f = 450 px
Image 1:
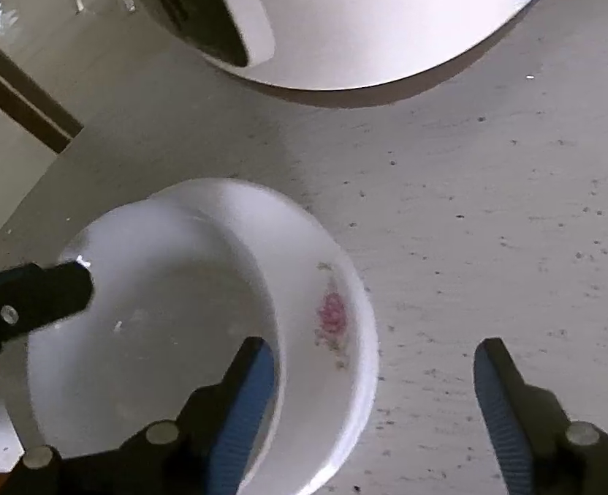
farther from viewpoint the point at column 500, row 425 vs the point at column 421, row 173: The point at column 421, row 173.
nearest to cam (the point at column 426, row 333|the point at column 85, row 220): The point at column 426, row 333.
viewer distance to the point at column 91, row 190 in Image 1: 274 millimeters.
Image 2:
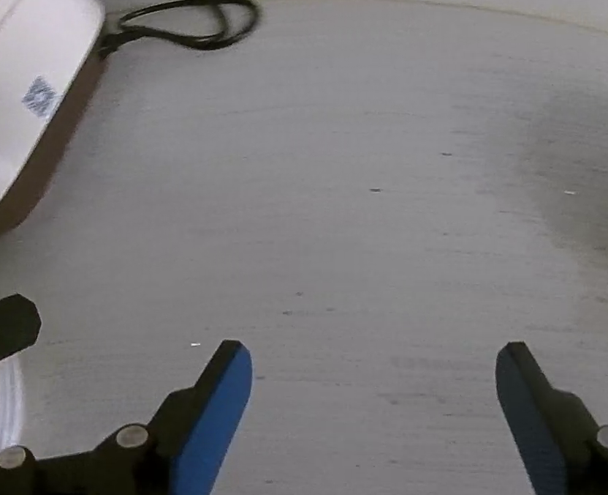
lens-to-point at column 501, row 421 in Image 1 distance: 89 millimeters.
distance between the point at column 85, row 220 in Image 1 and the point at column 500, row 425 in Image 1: 262 millimeters.
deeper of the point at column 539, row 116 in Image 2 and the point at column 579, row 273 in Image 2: The point at column 539, row 116 in Image 2.
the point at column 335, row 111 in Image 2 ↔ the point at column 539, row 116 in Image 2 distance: 123 millimeters.
